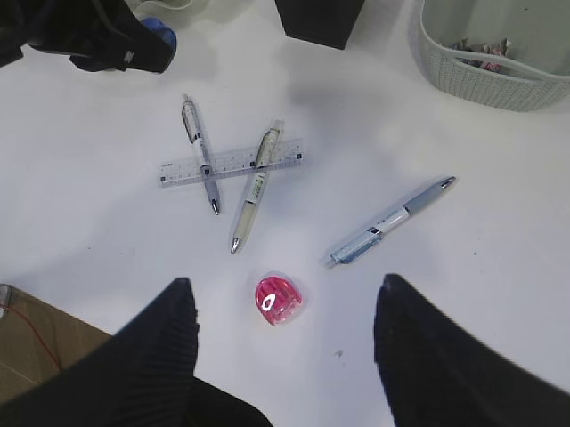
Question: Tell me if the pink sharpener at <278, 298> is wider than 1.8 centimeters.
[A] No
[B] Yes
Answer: [B] Yes

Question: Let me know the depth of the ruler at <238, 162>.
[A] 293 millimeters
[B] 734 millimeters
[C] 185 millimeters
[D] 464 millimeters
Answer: [D] 464 millimeters

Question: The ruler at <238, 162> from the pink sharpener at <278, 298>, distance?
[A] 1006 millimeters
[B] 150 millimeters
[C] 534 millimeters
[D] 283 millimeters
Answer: [B] 150 millimeters

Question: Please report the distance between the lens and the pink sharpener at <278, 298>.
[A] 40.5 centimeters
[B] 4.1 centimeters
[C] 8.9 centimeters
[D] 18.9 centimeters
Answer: [A] 40.5 centimeters

